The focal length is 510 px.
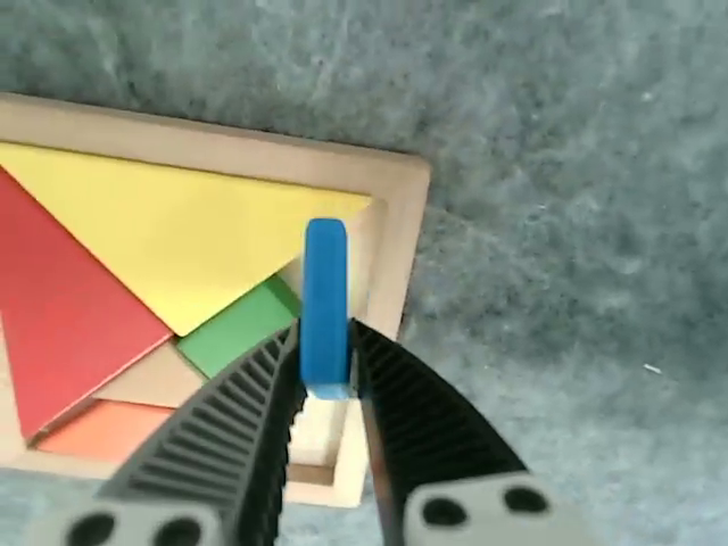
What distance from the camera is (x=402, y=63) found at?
0.126 meters

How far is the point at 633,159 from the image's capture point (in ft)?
0.443

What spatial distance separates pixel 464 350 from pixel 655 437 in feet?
0.251

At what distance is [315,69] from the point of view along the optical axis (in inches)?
4.99

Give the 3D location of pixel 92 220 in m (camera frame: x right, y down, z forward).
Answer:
(-0.071, -0.014, 0.136)

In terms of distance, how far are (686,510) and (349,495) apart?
12.8cm

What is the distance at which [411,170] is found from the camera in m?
0.129

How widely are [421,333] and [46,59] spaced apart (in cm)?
12.5

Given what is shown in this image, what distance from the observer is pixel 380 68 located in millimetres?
126

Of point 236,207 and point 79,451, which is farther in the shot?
point 79,451

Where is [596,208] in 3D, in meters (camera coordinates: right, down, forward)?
(0.064, -0.018, 0.141)

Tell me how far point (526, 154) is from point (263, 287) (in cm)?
7.9

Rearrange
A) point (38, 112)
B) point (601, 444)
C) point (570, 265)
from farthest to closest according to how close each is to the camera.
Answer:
point (601, 444), point (570, 265), point (38, 112)

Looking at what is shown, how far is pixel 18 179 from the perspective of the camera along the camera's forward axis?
5.16 inches

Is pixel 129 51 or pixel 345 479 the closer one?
pixel 129 51

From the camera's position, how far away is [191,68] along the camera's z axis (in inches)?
5.02

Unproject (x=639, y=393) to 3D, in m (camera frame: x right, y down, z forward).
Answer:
(0.091, 0.039, 0.169)

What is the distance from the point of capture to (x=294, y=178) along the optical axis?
0.130 metres

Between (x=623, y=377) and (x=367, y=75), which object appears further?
(x=623, y=377)

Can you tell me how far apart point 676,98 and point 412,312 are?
89 millimetres

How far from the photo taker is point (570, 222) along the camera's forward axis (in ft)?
0.470

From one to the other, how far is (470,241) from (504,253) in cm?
1.1

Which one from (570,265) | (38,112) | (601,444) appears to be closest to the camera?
(38,112)
